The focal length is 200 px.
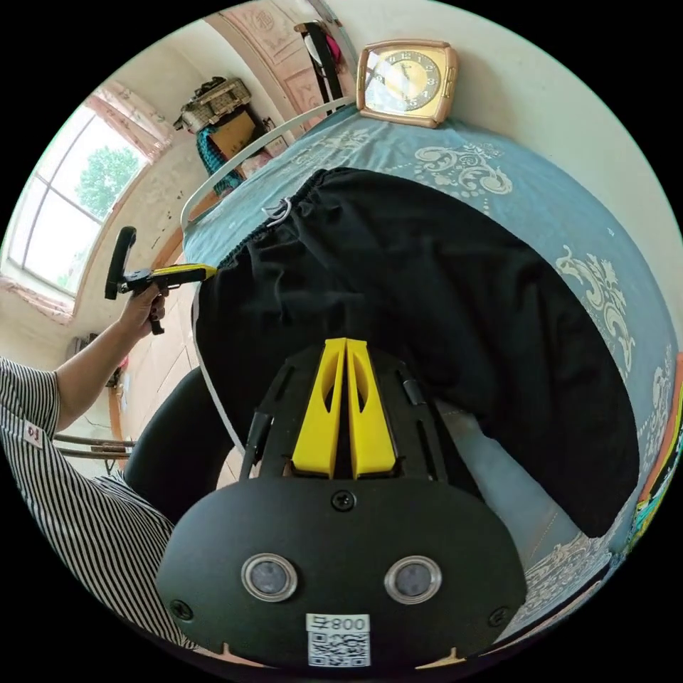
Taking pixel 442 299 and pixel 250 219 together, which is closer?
pixel 442 299

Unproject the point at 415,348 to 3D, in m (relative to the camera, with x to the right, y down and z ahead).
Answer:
(0.074, 0.001, 0.199)

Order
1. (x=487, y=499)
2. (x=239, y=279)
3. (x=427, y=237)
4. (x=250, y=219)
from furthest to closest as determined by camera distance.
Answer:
(x=250, y=219) → (x=239, y=279) → (x=427, y=237) → (x=487, y=499)

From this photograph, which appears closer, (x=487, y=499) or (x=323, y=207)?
(x=487, y=499)

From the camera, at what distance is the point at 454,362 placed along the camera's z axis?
18.4 centimetres

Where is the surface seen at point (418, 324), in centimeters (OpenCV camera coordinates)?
(8.0, -2.5, 20.4)

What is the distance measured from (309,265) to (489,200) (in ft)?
1.037

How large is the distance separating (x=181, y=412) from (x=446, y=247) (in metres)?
0.449

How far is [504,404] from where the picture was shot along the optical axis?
15.8 centimetres

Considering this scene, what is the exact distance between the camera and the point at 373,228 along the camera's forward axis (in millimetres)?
249

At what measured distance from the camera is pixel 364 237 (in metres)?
0.249

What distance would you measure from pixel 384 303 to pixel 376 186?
20.8cm

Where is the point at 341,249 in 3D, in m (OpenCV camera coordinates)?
(-0.003, -0.134, 0.254)

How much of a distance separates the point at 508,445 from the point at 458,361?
10.7cm

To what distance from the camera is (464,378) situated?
0.584 ft

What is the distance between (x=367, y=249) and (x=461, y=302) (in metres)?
0.136

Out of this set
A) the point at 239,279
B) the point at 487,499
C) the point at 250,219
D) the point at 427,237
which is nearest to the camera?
the point at 487,499

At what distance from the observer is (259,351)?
246 millimetres

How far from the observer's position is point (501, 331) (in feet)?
0.574

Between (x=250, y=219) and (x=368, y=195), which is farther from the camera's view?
(x=250, y=219)

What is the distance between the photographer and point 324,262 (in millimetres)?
256

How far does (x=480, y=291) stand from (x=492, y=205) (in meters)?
0.182

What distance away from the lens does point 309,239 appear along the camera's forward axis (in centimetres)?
26.9
